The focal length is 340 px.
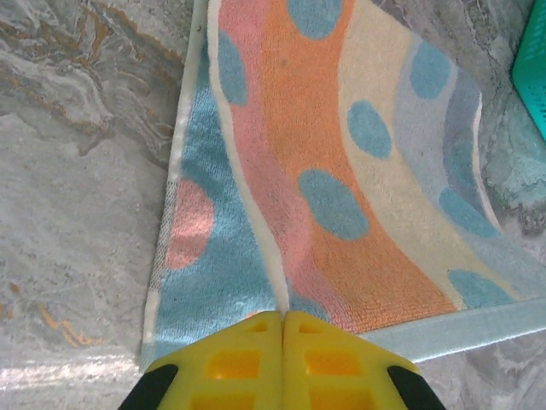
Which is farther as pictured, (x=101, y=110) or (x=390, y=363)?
(x=101, y=110)

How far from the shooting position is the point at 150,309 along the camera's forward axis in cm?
16.9

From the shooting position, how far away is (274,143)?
192mm

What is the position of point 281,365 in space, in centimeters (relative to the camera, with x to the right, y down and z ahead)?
(0.1, 3.0, 6.3)

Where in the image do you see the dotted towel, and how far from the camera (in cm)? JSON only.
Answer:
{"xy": [341, 171], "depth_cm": 21.8}

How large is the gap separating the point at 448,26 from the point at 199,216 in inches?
11.35

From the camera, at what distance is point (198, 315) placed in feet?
0.58

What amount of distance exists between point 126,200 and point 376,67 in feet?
0.64

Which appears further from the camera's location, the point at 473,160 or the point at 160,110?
the point at 473,160

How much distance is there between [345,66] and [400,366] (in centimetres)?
20.8

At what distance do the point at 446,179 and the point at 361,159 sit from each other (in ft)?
0.34

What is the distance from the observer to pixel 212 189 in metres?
0.18

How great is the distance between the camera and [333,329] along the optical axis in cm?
7.9

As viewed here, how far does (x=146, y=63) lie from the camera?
0.16 meters

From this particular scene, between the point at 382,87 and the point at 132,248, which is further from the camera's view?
the point at 382,87

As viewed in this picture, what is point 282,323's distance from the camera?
0.08 m

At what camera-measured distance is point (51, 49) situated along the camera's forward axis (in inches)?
5.52

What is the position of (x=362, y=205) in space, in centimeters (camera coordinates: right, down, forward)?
(5.5, 0.0, 21.7)
